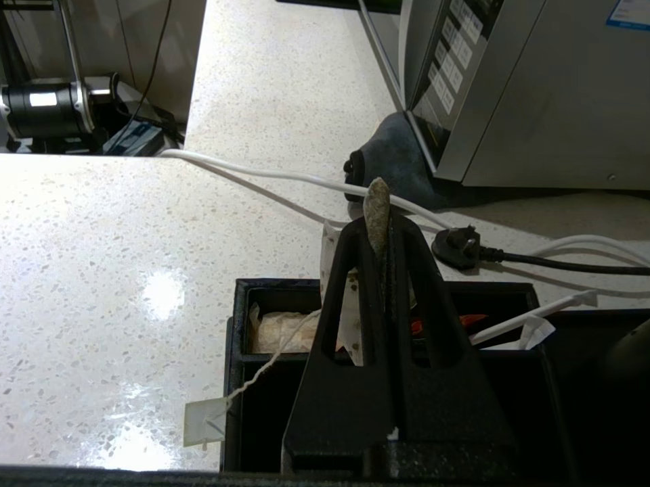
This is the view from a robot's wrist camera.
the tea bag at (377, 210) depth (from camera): 4.5in
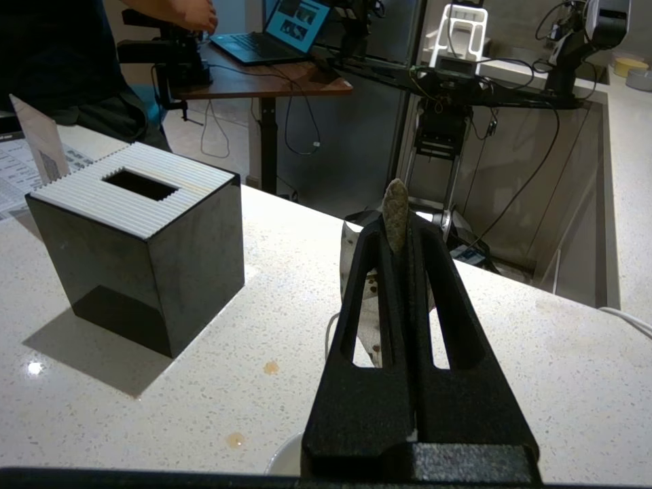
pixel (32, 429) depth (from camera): 15.5in
